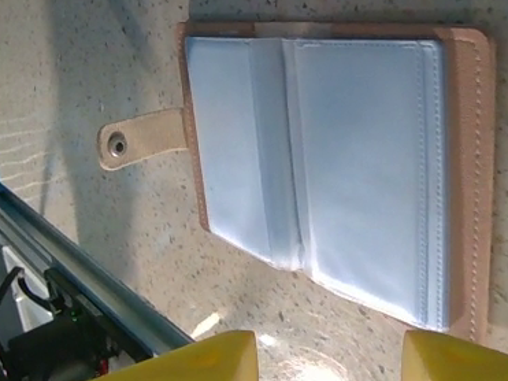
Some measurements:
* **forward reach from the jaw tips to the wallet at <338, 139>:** 99 millimetres
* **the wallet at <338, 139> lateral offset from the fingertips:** Right: 4 millimetres
